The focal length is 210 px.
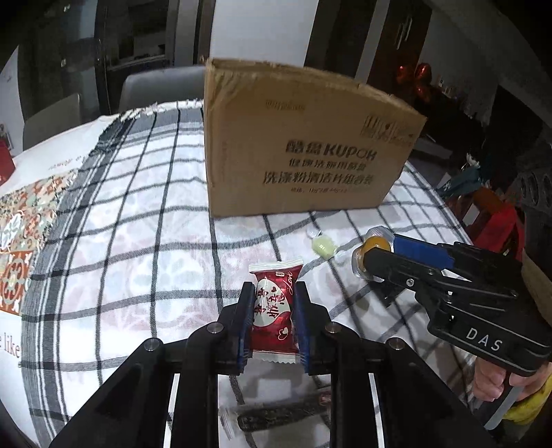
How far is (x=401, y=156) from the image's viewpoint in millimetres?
205

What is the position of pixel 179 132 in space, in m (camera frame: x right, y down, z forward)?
(-0.182, -0.197, 0.348)

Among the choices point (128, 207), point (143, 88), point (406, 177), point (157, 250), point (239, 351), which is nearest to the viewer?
point (239, 351)

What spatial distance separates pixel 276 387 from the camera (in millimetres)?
130

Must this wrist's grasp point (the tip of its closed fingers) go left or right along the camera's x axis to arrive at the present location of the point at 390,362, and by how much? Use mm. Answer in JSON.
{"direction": "right", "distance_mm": 42}

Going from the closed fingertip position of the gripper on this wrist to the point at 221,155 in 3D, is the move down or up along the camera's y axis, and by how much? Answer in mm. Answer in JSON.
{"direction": "up", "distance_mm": 99}

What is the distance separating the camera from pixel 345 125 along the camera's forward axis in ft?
0.531

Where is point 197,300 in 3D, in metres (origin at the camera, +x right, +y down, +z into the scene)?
(-0.064, 0.057, 0.167)

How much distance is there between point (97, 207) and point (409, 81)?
2920 mm

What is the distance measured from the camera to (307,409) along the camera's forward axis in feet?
0.364

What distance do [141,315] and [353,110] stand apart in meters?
0.252

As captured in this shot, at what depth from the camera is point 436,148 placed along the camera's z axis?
223.4cm

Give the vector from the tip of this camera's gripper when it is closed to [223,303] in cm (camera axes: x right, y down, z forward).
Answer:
(-4.2, 2.4, 3.9)

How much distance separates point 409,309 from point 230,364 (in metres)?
0.209

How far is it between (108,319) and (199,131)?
351 mm

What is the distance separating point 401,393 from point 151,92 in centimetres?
74.9

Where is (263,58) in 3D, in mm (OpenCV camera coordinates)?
(-61, -1059, 950)

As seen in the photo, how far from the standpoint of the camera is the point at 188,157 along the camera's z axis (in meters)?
0.296

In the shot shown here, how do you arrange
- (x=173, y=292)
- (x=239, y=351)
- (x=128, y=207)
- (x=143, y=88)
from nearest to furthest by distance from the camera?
(x=239, y=351)
(x=173, y=292)
(x=128, y=207)
(x=143, y=88)

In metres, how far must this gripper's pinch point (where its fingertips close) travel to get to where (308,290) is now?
0.070

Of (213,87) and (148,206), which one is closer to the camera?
(213,87)

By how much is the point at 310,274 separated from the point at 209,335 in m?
0.141

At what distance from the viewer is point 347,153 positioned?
189mm

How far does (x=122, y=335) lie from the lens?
0.430 ft

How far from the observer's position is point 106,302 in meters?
0.144

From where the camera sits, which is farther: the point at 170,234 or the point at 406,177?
the point at 406,177

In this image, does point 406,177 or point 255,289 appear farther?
point 406,177
